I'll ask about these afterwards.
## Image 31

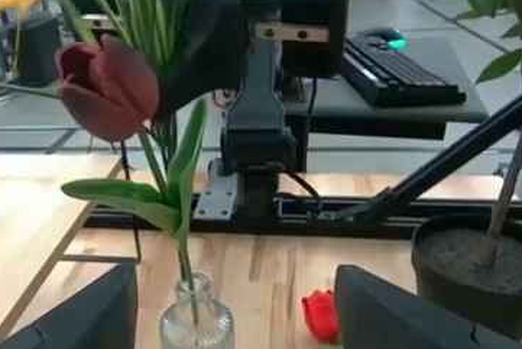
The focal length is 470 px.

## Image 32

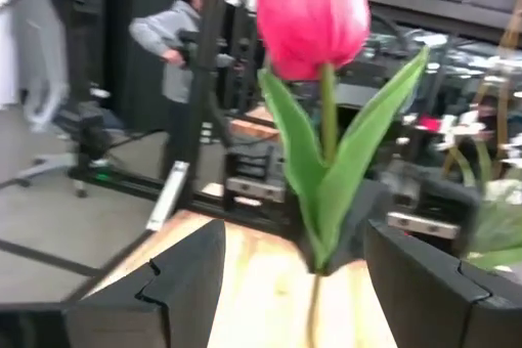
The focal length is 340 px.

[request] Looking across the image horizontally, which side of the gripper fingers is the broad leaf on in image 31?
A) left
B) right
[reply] A) left
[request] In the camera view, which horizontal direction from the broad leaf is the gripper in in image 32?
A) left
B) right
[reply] A) left
